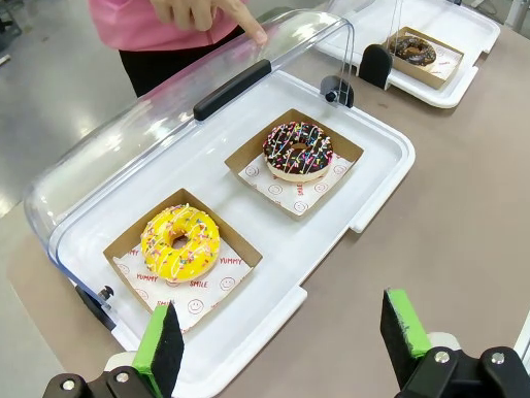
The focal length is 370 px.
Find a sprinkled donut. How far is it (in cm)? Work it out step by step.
Pixel: (296, 148)
Edges: (263, 152), (332, 152)
Span in the image = 332 − 263 = 69 px
True span ≈ 9.2 cm
Depth = focal length × true span / span in the image = 370 × 9.2 / 69 = 49.3 cm
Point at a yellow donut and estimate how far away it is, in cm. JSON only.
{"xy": [184, 263], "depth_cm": 40.1}
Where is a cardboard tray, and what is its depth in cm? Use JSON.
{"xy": [127, 241], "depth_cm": 43.2}
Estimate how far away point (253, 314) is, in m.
0.398
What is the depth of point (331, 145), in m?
0.495
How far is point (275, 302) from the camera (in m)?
0.405
